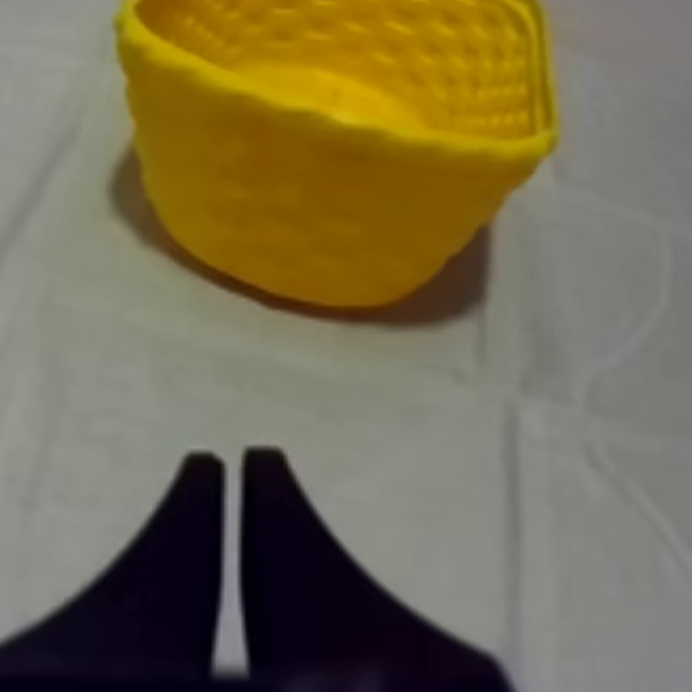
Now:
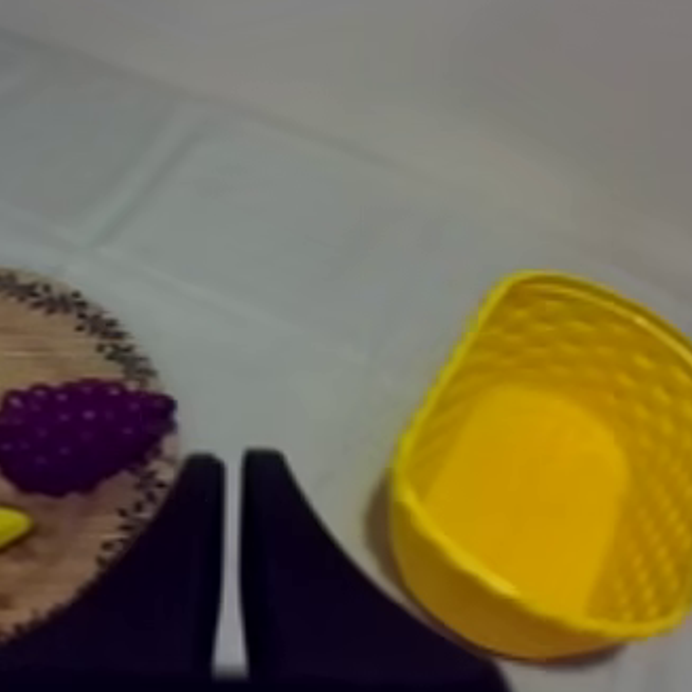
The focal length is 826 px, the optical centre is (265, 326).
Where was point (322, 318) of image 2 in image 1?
[40, 36]
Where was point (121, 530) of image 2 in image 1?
out of view
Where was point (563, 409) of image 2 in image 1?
[335, 83]
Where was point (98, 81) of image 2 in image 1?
out of view
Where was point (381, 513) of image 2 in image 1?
[131, 184]
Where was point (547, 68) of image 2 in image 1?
out of view
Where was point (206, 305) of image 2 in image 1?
out of view
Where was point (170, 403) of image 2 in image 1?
out of view
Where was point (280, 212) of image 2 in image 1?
out of view
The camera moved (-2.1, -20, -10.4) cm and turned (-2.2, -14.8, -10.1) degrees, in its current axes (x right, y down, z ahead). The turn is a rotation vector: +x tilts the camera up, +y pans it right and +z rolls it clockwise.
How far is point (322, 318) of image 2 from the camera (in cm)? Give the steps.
Same point in image 1: (40, 36)
Lens distortion: too large to triangulate
Estimated depth ≈ 57.9 cm
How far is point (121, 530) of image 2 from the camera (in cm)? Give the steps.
Same point in image 1: out of view, so can't triangulate
Estimated depth ≈ 46.2 cm
